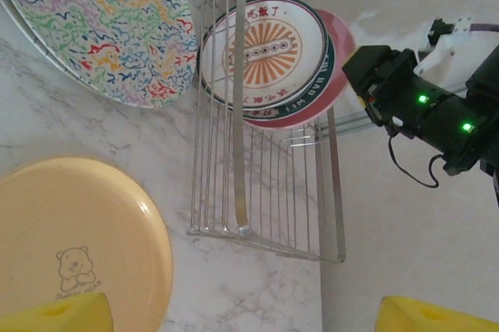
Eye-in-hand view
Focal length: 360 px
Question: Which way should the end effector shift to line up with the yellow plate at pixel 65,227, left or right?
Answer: left

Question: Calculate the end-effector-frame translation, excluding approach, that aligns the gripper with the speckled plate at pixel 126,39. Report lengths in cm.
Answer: left: 13.5, up: 3.8

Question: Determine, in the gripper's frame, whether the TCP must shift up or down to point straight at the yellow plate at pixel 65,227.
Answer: down

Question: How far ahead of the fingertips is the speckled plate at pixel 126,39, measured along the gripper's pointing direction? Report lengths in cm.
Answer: 36.1

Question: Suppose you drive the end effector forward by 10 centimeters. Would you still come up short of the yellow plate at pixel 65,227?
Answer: Yes.

